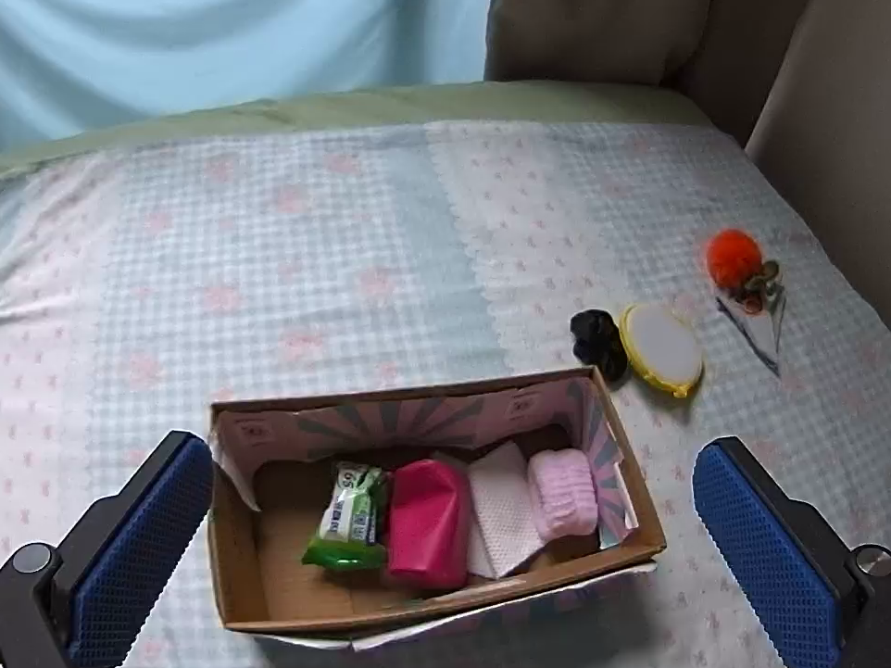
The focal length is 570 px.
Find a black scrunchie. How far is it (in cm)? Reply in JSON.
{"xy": [596, 338], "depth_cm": 56.9}
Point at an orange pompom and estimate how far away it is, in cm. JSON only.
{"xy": [735, 258], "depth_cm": 64.3}
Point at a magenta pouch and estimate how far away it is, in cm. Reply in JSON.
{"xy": [432, 493], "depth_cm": 42.4}
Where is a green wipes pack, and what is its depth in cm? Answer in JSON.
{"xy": [345, 543], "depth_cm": 40.2}
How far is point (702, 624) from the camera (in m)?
0.41
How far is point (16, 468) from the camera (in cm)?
42.0
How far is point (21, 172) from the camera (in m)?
0.66
